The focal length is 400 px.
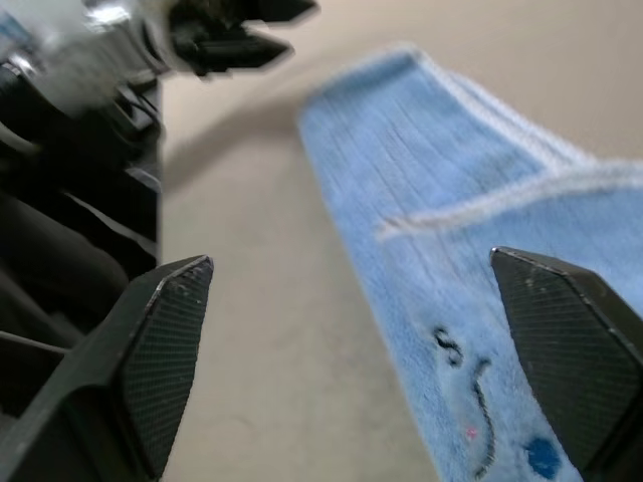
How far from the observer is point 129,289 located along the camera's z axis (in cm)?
7.3

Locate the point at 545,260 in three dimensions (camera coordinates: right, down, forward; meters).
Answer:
(0.047, 0.004, 0.082)

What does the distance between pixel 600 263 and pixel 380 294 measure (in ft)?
0.271

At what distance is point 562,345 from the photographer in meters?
0.073

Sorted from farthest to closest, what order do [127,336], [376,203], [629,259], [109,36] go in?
[109,36]
[376,203]
[629,259]
[127,336]

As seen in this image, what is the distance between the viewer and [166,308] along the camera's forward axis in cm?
7.1

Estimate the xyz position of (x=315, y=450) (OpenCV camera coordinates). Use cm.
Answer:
(0.0, 8.3, 15.6)

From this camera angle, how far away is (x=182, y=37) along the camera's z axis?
277 millimetres

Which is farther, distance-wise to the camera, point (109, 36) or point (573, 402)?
point (109, 36)

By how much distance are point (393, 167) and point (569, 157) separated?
8.3cm

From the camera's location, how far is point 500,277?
0.097 meters

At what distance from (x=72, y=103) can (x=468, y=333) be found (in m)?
0.337

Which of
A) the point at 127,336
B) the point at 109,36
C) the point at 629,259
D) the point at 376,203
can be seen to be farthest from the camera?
the point at 109,36

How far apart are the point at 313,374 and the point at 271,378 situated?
2.2cm

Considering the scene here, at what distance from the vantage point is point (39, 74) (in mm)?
294

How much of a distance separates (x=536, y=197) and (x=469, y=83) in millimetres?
105

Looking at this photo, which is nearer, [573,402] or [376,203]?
[573,402]

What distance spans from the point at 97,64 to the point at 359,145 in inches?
8.58

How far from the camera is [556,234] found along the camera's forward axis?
15.4cm

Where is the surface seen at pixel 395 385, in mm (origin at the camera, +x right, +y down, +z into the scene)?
(31, 57, 157)

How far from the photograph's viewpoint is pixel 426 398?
140 millimetres

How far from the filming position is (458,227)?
17.3 cm
